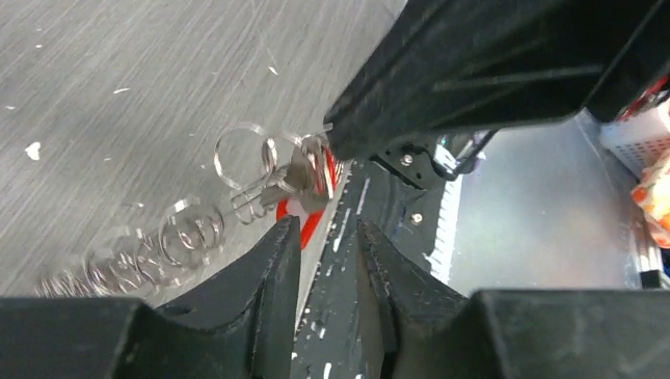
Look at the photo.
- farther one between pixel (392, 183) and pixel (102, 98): pixel (392, 183)
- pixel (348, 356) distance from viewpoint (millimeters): 322
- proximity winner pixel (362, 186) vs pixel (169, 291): pixel (169, 291)
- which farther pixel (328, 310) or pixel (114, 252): pixel (328, 310)
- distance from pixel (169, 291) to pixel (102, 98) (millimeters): 126
